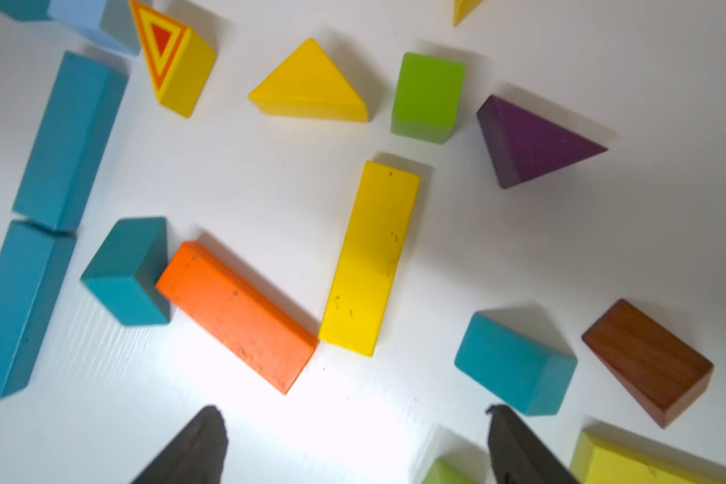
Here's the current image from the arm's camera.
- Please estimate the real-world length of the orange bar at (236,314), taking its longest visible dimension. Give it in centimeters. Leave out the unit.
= 9.0
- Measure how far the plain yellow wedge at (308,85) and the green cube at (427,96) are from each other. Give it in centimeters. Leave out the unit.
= 5.8
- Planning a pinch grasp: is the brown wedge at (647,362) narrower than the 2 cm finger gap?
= No.
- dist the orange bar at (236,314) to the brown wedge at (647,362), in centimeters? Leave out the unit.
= 20.6
